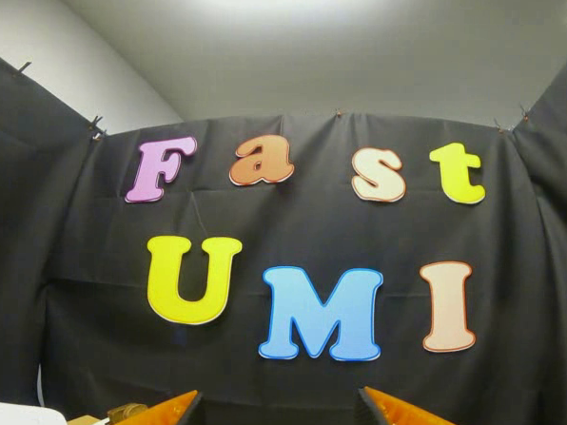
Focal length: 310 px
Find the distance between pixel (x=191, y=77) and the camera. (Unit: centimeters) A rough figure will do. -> about 217 cm
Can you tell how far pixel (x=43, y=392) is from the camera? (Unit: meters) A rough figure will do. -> about 0.70 m
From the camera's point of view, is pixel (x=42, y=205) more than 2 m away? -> no
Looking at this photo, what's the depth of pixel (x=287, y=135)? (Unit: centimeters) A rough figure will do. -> about 120 cm
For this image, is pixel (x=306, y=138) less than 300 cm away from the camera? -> yes
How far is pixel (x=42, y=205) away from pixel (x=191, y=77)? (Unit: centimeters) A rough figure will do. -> about 167 cm
